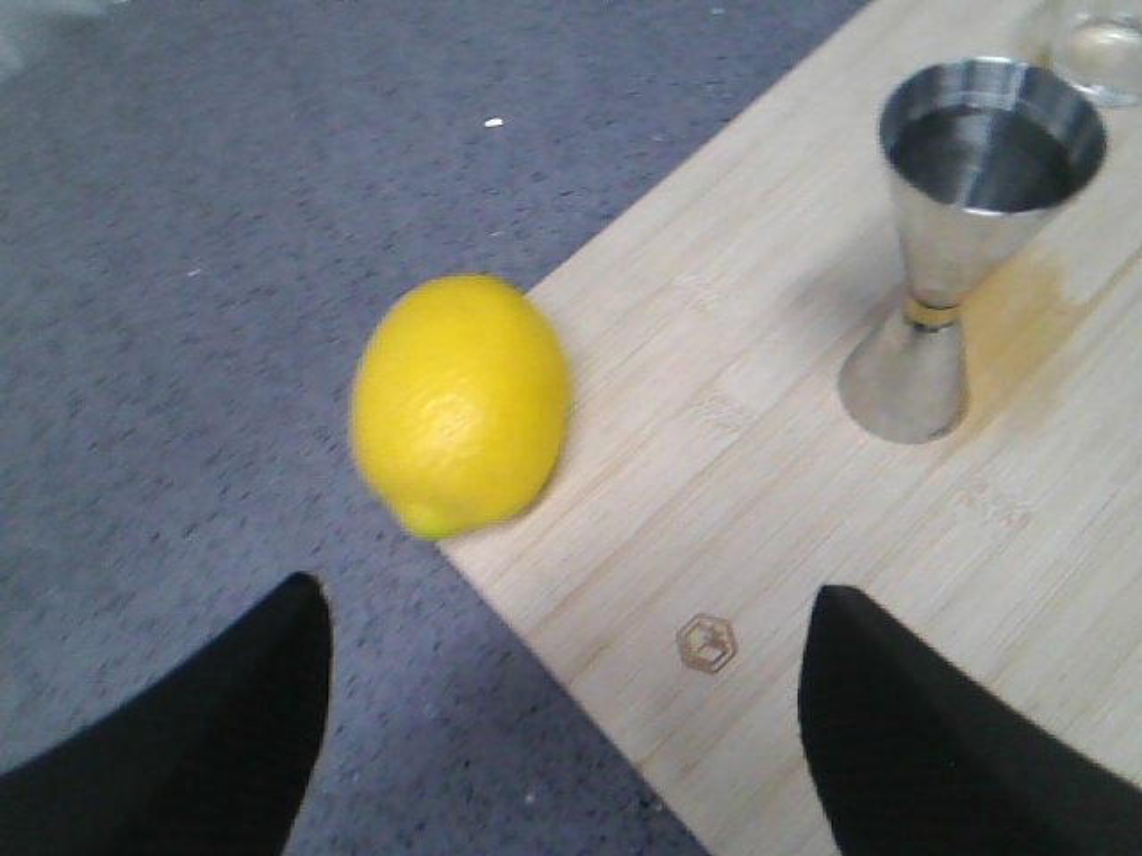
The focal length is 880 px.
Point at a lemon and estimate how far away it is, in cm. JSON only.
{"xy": [461, 384], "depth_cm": 24.5}
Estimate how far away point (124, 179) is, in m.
0.42
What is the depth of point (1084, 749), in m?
0.23
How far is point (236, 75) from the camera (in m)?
0.45
